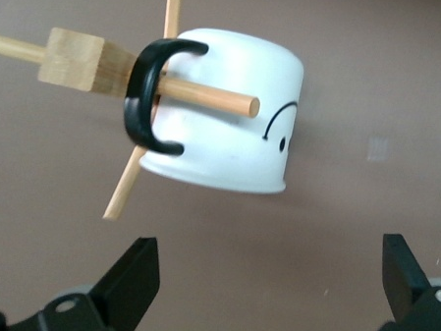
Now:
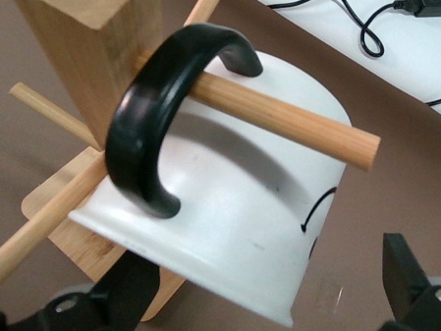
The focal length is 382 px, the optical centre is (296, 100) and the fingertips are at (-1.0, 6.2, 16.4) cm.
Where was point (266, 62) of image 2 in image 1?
[213, 39]
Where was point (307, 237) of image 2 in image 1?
[271, 141]
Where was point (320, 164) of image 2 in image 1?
[272, 91]
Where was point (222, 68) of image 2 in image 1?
[184, 54]
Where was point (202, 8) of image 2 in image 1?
out of view
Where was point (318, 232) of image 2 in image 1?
[285, 134]
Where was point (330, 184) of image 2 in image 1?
[284, 101]
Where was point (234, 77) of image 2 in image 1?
[192, 58]
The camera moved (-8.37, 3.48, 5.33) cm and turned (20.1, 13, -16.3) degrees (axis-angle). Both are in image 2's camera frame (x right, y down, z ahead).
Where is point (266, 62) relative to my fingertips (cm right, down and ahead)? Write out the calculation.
Match in image 1: (213, 39)
Lens distortion: small
With the camera's turn undone = (213, 39) rotated by (-20.1, -13, 16.3) degrees = (120, 138)
Disparity in x = 120 − 266 = -146 px
Pixels from centre = 120 − 296 = -176 px
Depth = (focal length × move right − pixels from centre × move ahead) ÷ disparity = (382 × (-8.37) − (-176) × 5.33) ÷ (-146) = (-3197.34 − (-938.08)) ÷ (-146) = -2259.26 ÷ (-146) = 15.5 cm
Right of the camera = (x − centre x) × depth ÷ focal length = (266 − 296) × 15.5 ÷ 382 = -1.2 cm
Down from the camera = (y − centre y) × depth ÷ focal length = (62 − 100) × 15.5 ÷ 382 = -1.5 cm
Offset = (right, down, depth) − fingertips = (-1.2, -1.5, 15.5) − (-1.0, 6.2, 16.4) = (-0.2, -7.7, -0.9) cm
Between the fingers? no
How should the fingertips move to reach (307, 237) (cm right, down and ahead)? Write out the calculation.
Match in image 1: (271, 141)
Lens distortion: small
With the camera's turn undone = (271, 141) rotated by (-20.1, -13, 16.3) degrees = (140, 268)
Disparity in x = 140 − 307 = -167 px
Pixels from centre = 140 − 296 = -156 px
Depth = (focal length × move right − pixels from centre × move ahead) ÷ disparity = (382 × (-8.37) − (-156) × 5.33) ÷ (-167) = (-3197.34 − (-831.48)) ÷ (-167) = -2365.86 ÷ (-167) = 14.2 cm
Right of the camera = (x − centre x) × depth ÷ focal length = (307 − 296) × 14.2 ÷ 382 = 0.4 cm
Down from the camera = (y − centre y) × depth ÷ focal length = (237 − 100) × 14.2 ÷ 382 = 5.1 cm
Offset = (right, down, depth) − fingertips = (0.4, 5.1, 14.2) − (-1.0, 6.2, 16.4) = (1.4, -1.1, -2.2) cm
Between the fingers? maybe
